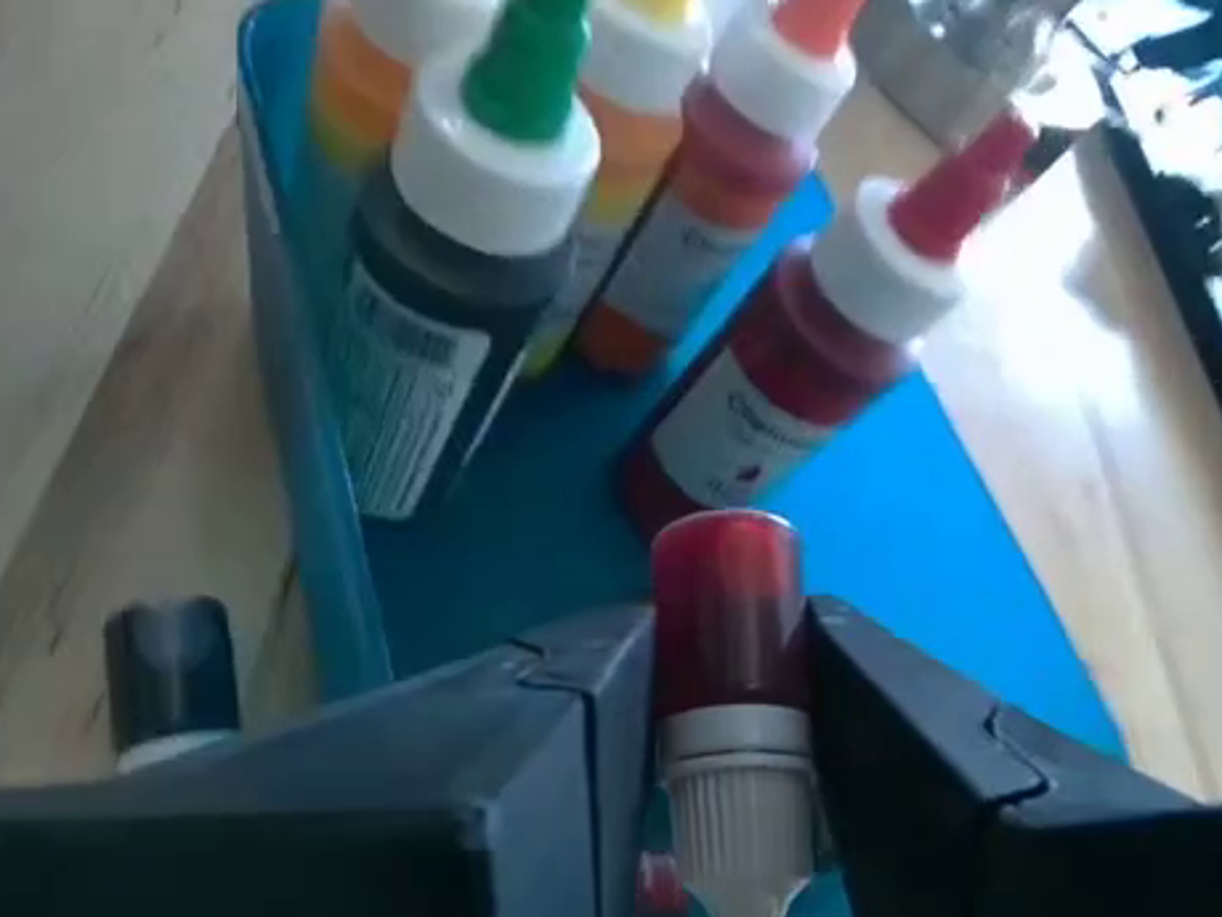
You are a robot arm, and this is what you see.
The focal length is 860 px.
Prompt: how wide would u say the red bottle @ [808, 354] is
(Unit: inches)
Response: about 1.2 in

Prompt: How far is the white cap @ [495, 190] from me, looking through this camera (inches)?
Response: about 4.6 in

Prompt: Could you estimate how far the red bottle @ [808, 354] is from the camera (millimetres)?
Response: about 160 mm

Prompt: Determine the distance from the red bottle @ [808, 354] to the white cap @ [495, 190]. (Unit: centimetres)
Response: about 6.8 cm

